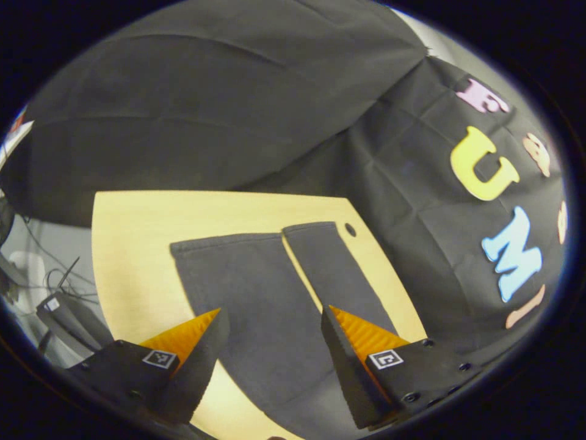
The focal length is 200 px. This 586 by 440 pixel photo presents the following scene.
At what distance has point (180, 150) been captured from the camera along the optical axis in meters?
0.69

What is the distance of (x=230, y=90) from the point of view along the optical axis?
0.57 metres

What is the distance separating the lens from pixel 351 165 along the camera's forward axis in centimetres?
109.8

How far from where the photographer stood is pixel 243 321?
24.5 cm

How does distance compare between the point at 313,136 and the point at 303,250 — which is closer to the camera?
the point at 303,250

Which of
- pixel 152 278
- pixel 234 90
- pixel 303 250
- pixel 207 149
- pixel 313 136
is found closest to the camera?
pixel 152 278

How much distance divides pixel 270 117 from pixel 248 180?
0.49 meters

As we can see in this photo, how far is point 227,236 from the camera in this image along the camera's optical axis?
1.105 feet

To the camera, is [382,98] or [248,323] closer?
[248,323]

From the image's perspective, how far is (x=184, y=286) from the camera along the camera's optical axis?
23.0 centimetres

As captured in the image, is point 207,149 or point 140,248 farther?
point 207,149

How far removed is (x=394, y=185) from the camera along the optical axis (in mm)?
899

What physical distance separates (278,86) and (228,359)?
979mm

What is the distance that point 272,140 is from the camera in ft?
3.12

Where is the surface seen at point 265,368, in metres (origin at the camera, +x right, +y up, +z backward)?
(-0.033, -0.244, -0.204)

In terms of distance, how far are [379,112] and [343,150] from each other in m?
0.39

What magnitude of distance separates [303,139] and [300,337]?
3.606 feet

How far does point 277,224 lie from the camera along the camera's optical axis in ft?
1.50

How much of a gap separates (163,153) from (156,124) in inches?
6.89

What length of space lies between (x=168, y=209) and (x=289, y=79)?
0.78 m

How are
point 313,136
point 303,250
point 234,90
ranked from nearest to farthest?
point 303,250 → point 234,90 → point 313,136

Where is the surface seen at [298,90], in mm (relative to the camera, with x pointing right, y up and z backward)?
(41, 671, -711)

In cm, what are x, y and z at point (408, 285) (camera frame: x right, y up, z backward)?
(56.5, -34.9, -77.2)
